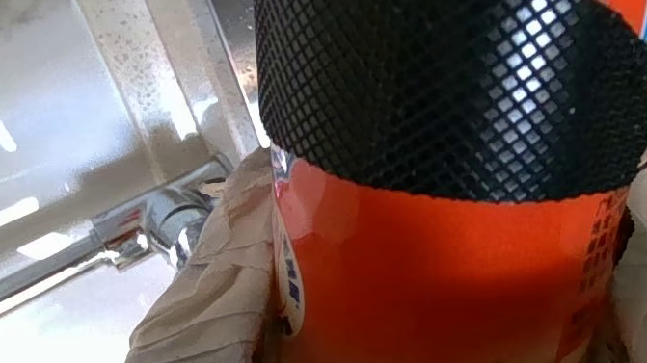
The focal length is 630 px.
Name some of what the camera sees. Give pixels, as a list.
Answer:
- black mesh sleeve (438,26)
- orange bottle (438,277)

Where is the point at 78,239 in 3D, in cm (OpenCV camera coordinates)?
(-17.7, 4.2, 46.2)

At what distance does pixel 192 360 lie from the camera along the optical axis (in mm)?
87

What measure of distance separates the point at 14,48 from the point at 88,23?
0.164 feet

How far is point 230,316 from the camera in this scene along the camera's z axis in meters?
0.094

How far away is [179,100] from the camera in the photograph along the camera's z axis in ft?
1.576

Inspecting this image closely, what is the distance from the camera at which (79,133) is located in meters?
0.463

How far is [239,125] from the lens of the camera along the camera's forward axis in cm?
43.6

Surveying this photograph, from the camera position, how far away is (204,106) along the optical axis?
18.34 inches

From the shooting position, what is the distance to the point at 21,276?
43.9cm

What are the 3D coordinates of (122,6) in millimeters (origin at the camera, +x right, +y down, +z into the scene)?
(-139, -122, 446)

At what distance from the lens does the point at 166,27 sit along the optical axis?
442mm

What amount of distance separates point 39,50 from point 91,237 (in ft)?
0.435

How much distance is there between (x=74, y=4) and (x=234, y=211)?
1.237 feet
